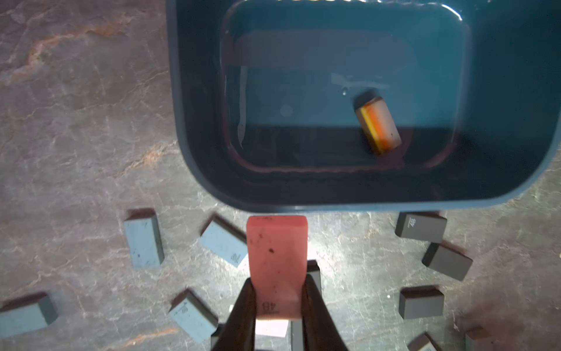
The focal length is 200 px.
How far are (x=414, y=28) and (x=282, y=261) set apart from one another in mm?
212

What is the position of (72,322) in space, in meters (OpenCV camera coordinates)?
(-0.205, 0.138, 0.196)

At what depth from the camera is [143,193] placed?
0.596 feet

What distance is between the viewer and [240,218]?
0.191m

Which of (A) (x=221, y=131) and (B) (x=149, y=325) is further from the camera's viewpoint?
(B) (x=149, y=325)

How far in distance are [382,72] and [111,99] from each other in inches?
9.32

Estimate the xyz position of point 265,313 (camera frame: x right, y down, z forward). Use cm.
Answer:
(-0.6, 5.8, 8.7)

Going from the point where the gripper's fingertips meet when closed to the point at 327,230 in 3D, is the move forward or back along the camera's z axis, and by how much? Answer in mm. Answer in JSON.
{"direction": "forward", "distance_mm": 104}

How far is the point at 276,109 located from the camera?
0.174 metres

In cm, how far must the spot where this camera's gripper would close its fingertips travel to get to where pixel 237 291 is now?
13.2

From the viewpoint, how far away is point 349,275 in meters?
0.209

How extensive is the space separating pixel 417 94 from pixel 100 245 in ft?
1.062

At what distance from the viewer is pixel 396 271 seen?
213mm

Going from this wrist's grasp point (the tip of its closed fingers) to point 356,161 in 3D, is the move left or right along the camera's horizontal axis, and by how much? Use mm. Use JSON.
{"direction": "right", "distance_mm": 73}

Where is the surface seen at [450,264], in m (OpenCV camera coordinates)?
(0.179, 0.089, 0.205)

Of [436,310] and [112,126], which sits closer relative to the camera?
[112,126]

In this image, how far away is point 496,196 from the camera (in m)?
0.132

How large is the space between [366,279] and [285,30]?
0.240 meters

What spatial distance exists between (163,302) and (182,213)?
9.2 cm

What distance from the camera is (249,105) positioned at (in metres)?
0.172

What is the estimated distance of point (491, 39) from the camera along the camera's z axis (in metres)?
0.161

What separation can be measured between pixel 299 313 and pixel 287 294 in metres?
0.011

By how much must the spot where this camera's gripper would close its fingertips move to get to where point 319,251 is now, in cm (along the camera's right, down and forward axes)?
(4.2, 2.3, 10.7)

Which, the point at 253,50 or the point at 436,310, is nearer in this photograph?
the point at 253,50

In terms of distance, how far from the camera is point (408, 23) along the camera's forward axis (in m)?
0.170
